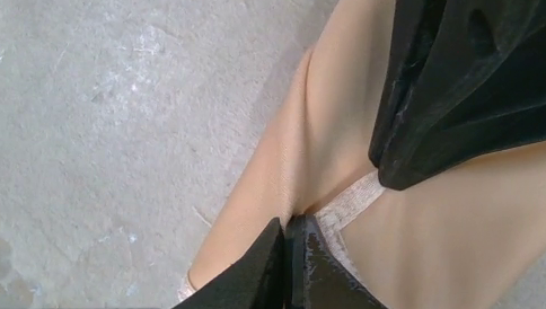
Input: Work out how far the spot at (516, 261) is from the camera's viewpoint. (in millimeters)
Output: 155mm
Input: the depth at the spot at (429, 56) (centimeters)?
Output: 9.9cm
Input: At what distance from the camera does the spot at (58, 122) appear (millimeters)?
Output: 175mm
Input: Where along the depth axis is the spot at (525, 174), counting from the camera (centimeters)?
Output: 14.2cm
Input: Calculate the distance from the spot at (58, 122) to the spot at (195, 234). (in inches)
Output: 2.4in
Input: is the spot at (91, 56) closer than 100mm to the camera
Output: Nope
